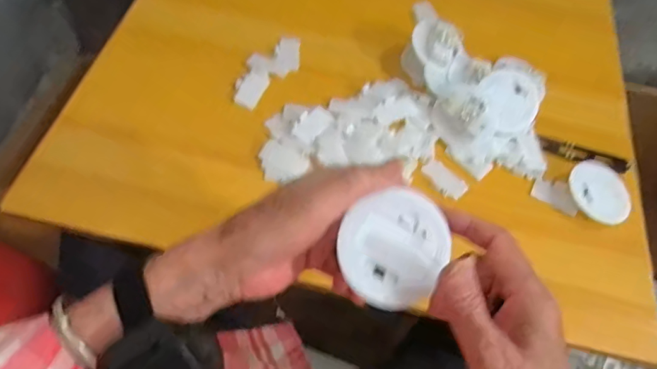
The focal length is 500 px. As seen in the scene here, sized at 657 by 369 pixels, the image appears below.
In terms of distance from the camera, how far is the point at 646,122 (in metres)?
1.103

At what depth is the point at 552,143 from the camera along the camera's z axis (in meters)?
0.546

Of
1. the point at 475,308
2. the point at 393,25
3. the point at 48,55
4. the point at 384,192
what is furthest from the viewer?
the point at 48,55

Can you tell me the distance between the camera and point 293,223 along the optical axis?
0.274m

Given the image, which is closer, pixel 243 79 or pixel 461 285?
pixel 461 285

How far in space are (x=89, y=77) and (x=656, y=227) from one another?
1120 mm

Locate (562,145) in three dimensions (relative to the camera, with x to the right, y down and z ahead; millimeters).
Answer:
(252, -42, 542)

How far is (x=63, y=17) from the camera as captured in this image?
3.407ft

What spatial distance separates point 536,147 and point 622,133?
4.83 inches

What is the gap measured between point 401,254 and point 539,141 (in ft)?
1.021

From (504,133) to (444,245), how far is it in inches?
10.68

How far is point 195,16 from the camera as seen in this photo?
0.580 meters

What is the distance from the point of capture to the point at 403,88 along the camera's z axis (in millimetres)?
557

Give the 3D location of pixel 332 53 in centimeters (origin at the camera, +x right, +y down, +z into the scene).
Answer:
(0.5, -16.8, 64.0)

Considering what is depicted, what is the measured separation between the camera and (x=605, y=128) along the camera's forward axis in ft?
1.894

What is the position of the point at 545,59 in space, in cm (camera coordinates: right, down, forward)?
(27.5, -15.9, 63.8)

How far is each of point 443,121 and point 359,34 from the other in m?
0.203

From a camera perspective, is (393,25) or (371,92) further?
(393,25)

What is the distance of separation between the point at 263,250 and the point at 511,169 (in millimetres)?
337

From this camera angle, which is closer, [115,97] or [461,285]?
[461,285]

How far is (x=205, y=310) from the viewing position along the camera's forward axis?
297mm

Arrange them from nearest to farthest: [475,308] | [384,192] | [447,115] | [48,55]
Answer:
[475,308] → [384,192] → [447,115] → [48,55]

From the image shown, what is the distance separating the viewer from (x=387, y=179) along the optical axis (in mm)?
290
